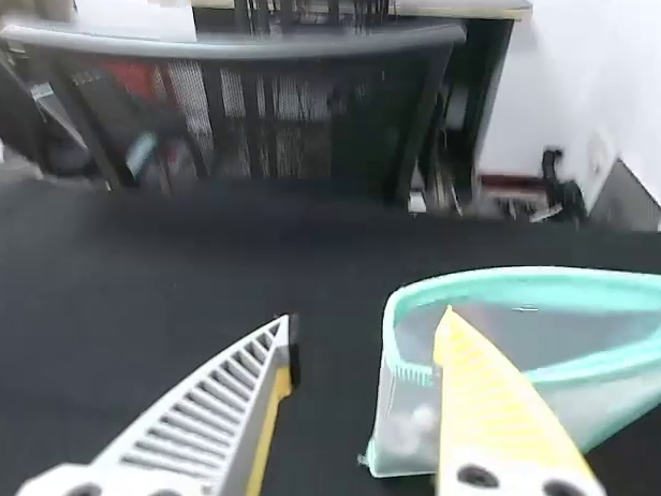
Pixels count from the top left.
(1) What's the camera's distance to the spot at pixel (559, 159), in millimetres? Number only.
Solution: 1898
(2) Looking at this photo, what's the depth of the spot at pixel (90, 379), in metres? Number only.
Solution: 0.365
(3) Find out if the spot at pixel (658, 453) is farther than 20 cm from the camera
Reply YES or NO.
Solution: YES
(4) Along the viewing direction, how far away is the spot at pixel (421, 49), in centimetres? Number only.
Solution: 58.0
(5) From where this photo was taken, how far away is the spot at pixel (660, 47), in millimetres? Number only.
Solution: 1309
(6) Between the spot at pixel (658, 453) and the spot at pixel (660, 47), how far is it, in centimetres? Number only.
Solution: 134.7
